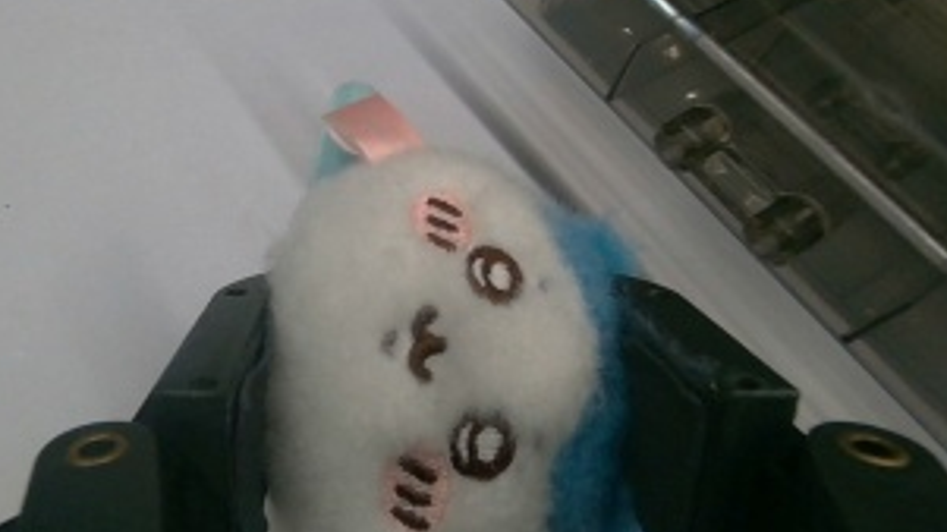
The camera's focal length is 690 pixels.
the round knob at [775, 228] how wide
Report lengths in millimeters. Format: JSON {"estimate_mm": 15}
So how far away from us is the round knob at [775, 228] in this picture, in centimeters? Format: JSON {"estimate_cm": 12.8}
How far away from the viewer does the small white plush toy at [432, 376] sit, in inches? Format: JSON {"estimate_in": 2.6}
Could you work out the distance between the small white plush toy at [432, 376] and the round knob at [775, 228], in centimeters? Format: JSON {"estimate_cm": 9.4}
